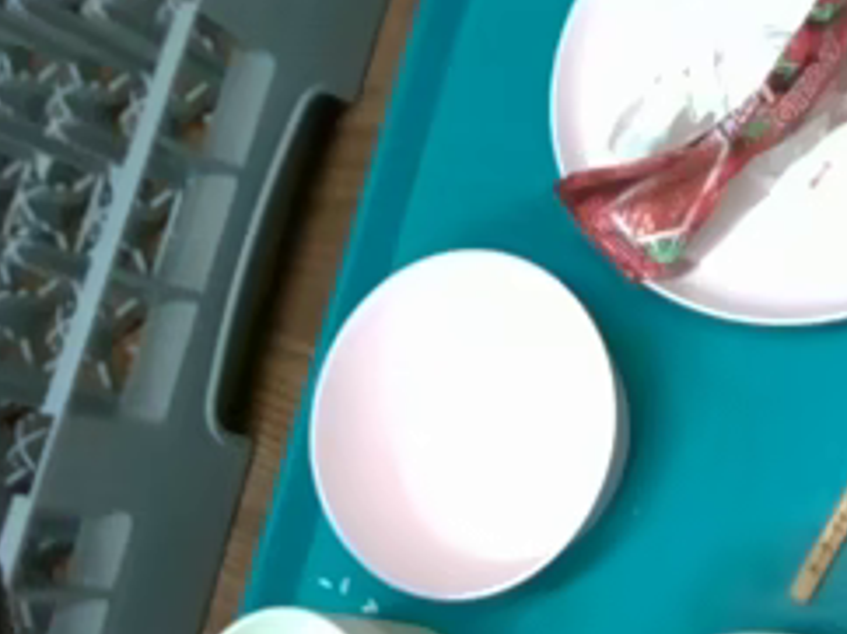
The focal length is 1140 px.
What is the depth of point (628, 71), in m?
0.452
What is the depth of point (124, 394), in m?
0.435
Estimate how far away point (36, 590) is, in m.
0.401
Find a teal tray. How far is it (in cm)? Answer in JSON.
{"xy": [757, 401], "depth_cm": 40.0}
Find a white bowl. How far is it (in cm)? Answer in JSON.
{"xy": [470, 439], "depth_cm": 43.3}
